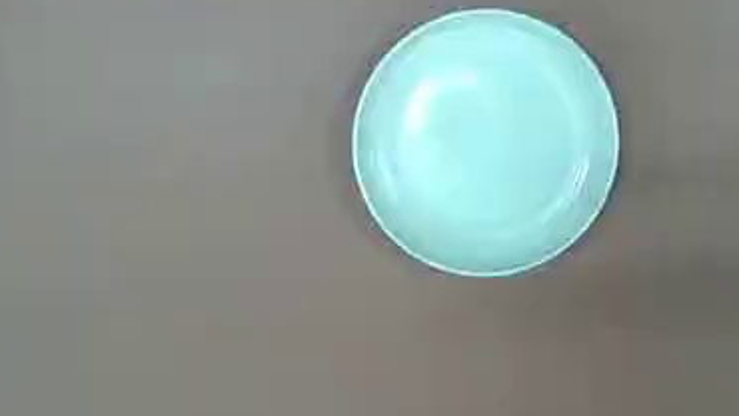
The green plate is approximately 200mm in width.
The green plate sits 594mm from the camera.
